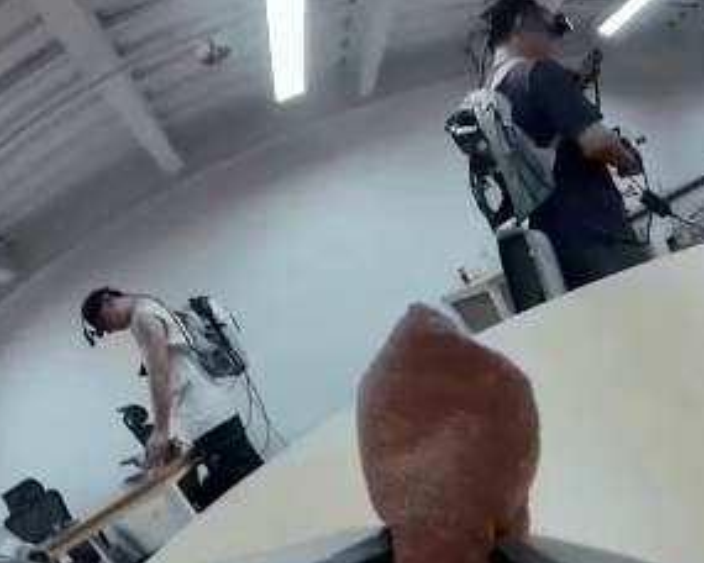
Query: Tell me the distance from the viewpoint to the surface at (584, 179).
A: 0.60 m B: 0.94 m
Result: B
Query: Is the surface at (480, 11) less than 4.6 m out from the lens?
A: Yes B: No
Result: A
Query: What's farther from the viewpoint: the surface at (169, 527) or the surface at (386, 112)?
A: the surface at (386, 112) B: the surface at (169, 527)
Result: A
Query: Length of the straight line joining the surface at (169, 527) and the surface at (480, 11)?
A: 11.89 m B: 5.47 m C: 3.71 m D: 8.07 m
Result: B
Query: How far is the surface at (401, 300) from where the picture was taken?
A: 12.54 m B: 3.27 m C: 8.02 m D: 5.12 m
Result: B
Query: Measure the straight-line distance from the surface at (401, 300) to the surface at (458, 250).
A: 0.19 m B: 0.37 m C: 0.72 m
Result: C
